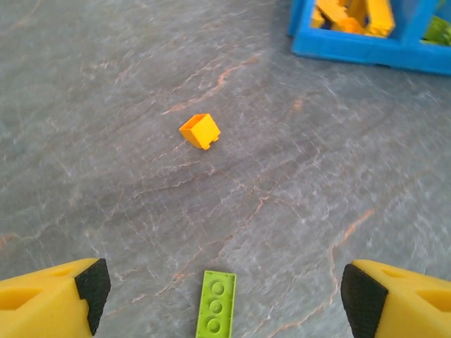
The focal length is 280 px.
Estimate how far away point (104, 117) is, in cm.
35.0
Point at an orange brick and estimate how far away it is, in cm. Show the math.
Pixel: (201, 131)
Opposite edges: (190, 141), (213, 119)
Apparent size = sqrt((213 - 190)**2 + (141 - 119)**2) = 32 px
True size ~ 3.9 cm
Distance from the camera = focal length * true size / apparent size = 280 * 3.9 / 32 = 34.1 cm
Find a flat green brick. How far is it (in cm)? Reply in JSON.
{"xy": [215, 307], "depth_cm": 26.4}
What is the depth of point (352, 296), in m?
0.09
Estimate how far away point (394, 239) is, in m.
0.32
